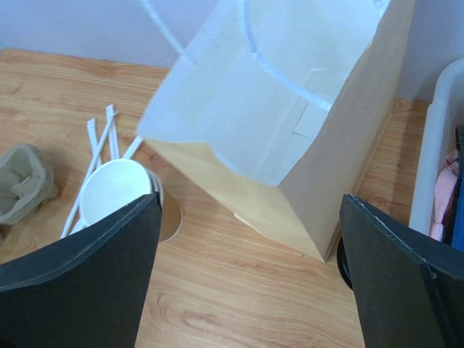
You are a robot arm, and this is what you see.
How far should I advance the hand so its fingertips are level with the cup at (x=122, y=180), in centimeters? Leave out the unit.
16.9

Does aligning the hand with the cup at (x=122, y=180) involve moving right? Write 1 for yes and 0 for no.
0

